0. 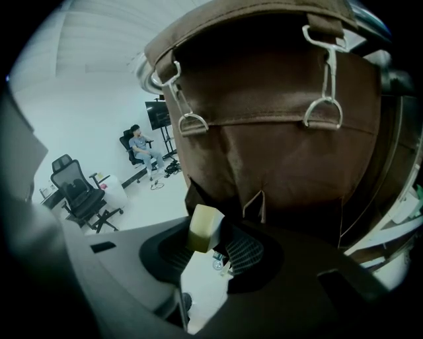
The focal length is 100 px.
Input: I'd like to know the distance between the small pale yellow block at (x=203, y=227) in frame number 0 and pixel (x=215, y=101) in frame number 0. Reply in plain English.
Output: Taking depth into account, the small pale yellow block at (x=203, y=227) in frame number 0 and pixel (x=215, y=101) in frame number 0 are 111 mm apart.
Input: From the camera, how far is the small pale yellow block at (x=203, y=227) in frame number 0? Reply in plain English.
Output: From the look of it, the small pale yellow block at (x=203, y=227) in frame number 0 is 77 mm from the camera.
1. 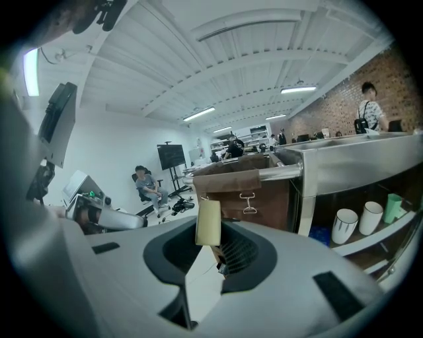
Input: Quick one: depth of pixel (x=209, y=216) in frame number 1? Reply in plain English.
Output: Relative to the camera, pixel (x=209, y=216) in frame number 1 sits at a depth of 90 mm.
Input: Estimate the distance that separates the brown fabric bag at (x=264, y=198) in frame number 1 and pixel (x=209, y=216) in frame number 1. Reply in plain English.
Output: A string stretched from the brown fabric bag at (x=264, y=198) in frame number 1 to pixel (x=209, y=216) in frame number 1 would measure 172 mm.
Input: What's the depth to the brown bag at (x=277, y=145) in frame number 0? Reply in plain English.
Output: From where the picture was taken, the brown bag at (x=277, y=145) in frame number 0 is about 78 mm away.
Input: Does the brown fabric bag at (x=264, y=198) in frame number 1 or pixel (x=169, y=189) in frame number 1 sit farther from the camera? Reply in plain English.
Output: Of the two, the brown fabric bag at (x=264, y=198) in frame number 1 and pixel (x=169, y=189) in frame number 1, the farther is pixel (x=169, y=189) in frame number 1.
